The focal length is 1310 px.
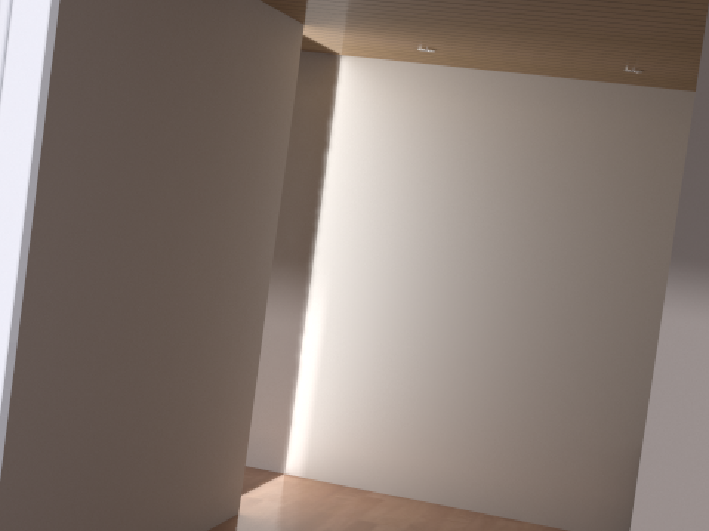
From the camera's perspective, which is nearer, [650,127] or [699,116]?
[699,116]

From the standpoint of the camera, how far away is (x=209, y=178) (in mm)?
6129

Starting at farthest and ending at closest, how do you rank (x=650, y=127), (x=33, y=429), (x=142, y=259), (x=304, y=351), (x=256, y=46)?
1. (x=304, y=351)
2. (x=650, y=127)
3. (x=256, y=46)
4. (x=142, y=259)
5. (x=33, y=429)

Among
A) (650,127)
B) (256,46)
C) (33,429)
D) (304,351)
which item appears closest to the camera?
(33,429)

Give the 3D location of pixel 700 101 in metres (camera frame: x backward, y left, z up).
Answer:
(-4.88, -1.28, 0.61)

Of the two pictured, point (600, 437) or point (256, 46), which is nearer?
point (256, 46)

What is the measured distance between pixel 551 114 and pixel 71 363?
12.8 ft

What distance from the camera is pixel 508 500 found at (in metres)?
8.04

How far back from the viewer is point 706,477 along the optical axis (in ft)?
16.0

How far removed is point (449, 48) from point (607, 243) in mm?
1578

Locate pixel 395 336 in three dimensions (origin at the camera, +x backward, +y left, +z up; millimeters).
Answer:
(-8226, -260, -445)

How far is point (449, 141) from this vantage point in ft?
26.6

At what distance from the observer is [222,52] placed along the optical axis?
6.07 meters

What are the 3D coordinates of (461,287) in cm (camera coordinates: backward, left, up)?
(-811, -66, -14)

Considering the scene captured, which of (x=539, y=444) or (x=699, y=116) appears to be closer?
(x=699, y=116)

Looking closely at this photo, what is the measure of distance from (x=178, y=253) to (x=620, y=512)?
3438 mm

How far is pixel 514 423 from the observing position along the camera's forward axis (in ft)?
26.3

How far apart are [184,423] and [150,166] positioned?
1405 millimetres

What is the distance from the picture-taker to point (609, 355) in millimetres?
7867

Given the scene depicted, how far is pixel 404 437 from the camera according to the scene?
26.9 feet

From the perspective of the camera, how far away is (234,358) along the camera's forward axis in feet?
22.3

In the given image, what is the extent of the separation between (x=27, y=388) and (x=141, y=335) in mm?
941

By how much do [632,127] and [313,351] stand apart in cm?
242
